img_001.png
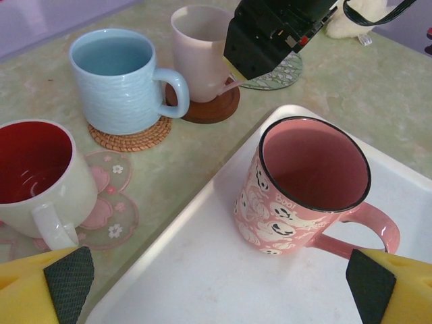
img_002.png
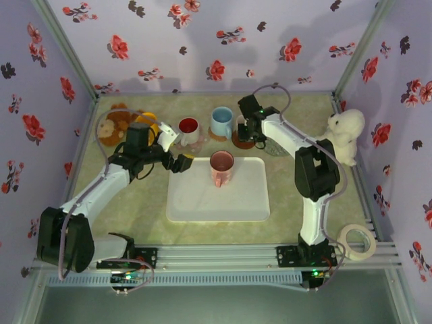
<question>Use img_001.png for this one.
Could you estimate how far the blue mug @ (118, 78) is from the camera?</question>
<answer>10.4 inches.</answer>
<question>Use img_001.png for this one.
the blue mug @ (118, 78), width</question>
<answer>3.8 inches.</answer>
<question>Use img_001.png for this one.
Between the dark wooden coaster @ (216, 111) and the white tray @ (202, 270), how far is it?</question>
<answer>8.2 inches.</answer>
